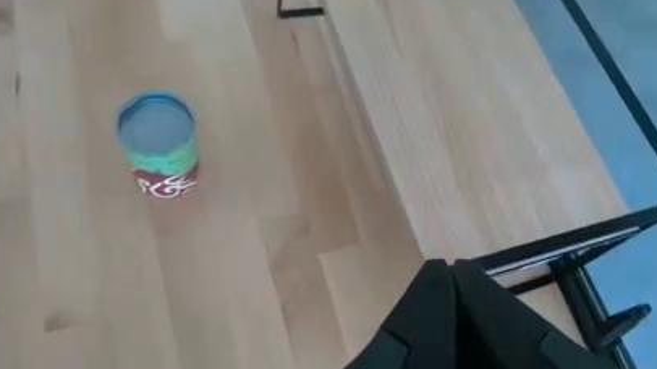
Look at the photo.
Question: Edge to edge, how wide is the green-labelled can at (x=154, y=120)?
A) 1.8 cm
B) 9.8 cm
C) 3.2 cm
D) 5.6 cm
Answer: D

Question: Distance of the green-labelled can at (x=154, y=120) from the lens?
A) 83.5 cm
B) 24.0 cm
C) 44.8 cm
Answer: C

